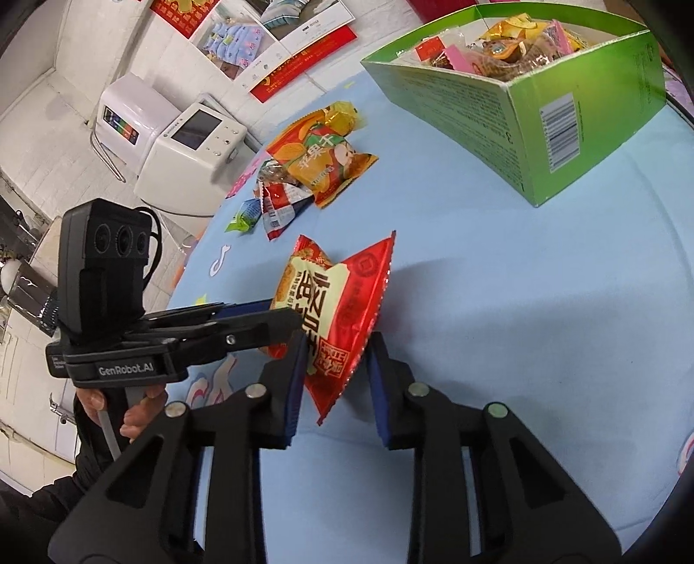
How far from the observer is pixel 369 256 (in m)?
0.11

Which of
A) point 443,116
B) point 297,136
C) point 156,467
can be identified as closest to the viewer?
point 156,467

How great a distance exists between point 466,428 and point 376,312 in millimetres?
55

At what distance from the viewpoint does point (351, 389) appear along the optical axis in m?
0.13

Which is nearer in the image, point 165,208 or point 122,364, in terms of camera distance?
point 122,364

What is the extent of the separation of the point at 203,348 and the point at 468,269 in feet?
0.44

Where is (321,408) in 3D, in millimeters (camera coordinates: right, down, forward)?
(-6, 62, 111)

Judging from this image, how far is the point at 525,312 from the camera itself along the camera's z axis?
9.1cm

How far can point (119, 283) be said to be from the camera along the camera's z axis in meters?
0.13

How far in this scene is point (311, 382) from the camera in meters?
0.12

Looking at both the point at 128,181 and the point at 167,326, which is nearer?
the point at 167,326

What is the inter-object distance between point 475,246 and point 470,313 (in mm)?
37

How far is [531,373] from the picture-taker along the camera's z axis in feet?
0.25

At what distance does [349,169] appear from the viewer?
0.776ft

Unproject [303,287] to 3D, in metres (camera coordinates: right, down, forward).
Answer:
(-0.016, 0.008, 0.139)

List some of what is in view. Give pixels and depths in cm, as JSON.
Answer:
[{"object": "green box", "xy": [512, 112], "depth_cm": 7.4}]

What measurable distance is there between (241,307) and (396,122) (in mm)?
244

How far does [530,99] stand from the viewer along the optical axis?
6.8 cm
